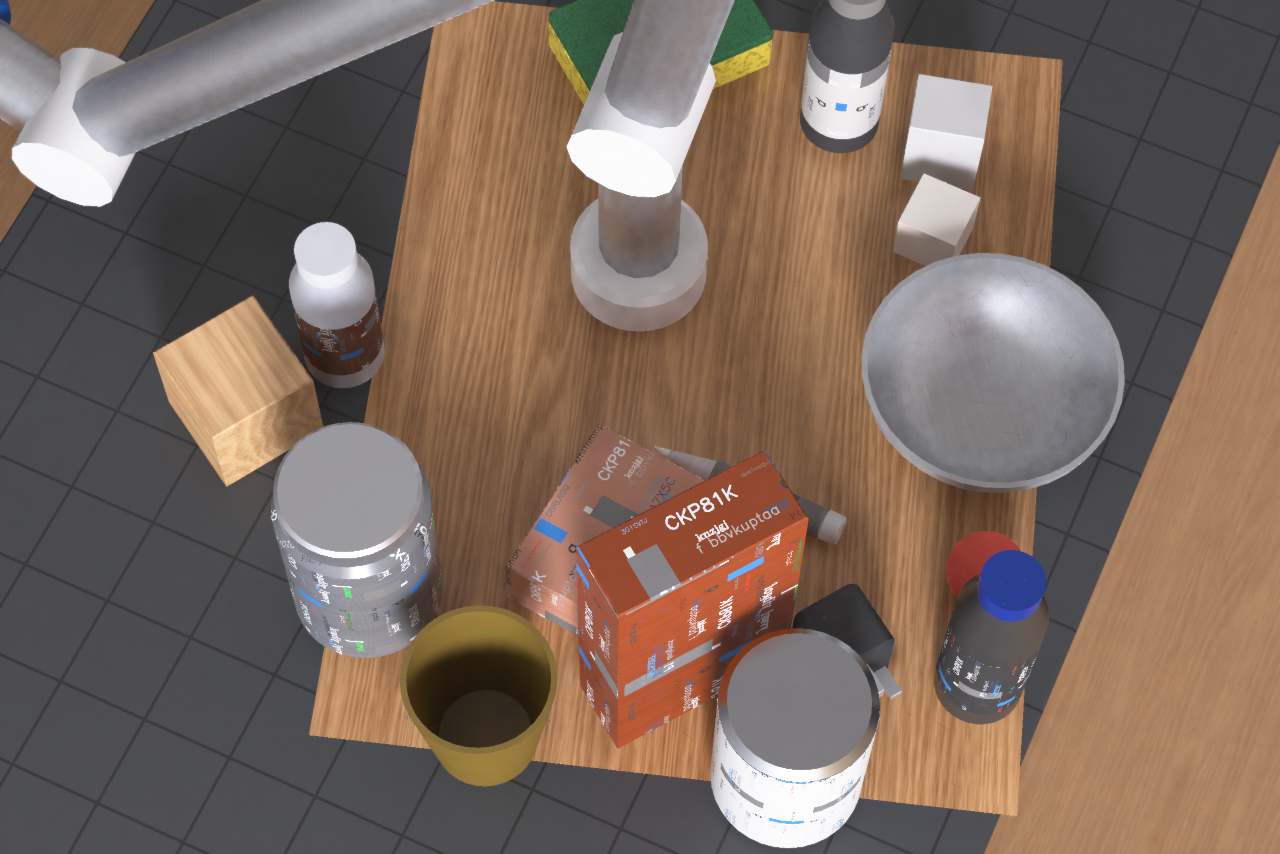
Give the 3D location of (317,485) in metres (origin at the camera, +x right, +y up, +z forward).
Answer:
(-0.149, -0.027, 1.290)

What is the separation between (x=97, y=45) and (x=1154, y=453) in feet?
3.49

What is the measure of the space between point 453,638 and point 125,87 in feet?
1.03

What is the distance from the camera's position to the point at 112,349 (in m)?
1.46

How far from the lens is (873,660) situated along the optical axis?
135.9 centimetres

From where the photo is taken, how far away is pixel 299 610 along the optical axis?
1373 millimetres

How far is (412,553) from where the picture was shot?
4.267ft

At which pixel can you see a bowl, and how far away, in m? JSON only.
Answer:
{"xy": [992, 372], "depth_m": 1.459}

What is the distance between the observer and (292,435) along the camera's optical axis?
1.43 m

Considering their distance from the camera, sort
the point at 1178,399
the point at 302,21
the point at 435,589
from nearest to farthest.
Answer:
the point at 302,21 < the point at 435,589 < the point at 1178,399

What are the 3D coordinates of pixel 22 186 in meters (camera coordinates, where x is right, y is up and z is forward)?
(-0.574, 0.224, 2.595)

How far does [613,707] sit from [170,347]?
0.29m

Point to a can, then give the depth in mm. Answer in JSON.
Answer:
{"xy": [793, 737], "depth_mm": 1260}

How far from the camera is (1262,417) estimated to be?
2.50 m

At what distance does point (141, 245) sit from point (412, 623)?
0.28 metres

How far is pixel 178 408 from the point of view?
143.0 cm

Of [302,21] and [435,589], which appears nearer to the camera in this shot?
[302,21]

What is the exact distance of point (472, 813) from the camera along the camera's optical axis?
4.454 feet

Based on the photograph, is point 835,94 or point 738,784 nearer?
point 738,784
